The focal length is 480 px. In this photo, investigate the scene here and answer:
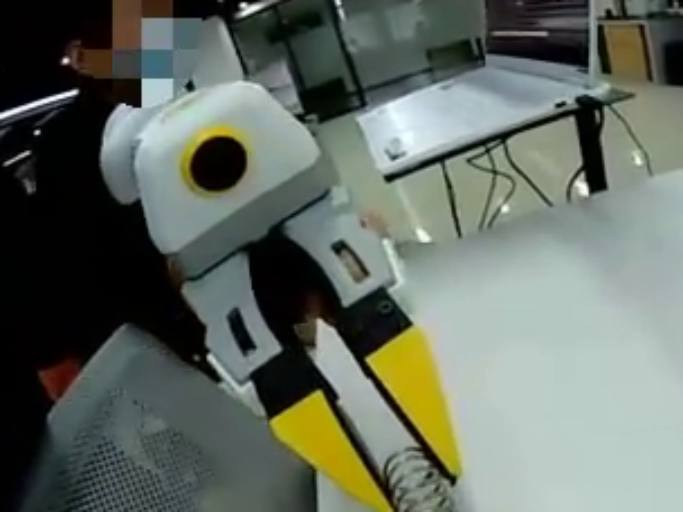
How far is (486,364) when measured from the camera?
35.1 cm

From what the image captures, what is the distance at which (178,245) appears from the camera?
0.185m

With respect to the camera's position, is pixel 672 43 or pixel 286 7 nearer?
pixel 672 43

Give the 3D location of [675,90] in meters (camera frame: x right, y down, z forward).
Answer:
(3.151, -1.817, 3.694)

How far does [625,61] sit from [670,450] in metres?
5.496

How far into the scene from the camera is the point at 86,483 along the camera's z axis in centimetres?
20.9

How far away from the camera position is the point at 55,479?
197mm

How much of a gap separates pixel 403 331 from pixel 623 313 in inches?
11.02

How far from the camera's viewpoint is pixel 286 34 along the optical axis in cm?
552.4

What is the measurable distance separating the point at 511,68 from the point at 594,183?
22.4cm

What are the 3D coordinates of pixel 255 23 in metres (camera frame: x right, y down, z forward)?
(-1.187, -2.945, 5.471)

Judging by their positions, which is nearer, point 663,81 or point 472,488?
point 472,488

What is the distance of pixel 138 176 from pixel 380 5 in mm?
5923

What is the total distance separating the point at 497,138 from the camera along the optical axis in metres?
0.450

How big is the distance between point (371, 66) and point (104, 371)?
19.089 ft

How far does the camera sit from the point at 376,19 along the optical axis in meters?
5.315

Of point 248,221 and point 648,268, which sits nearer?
point 248,221

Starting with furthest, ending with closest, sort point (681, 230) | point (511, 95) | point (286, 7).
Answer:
1. point (286, 7)
2. point (511, 95)
3. point (681, 230)

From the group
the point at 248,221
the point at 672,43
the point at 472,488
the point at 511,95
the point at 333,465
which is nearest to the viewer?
the point at 333,465

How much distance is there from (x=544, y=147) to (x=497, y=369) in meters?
3.175

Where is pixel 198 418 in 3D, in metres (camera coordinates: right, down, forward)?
(-0.099, 0.104, 0.297)

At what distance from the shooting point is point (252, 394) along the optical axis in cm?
16.2

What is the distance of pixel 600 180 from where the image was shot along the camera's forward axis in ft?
2.180
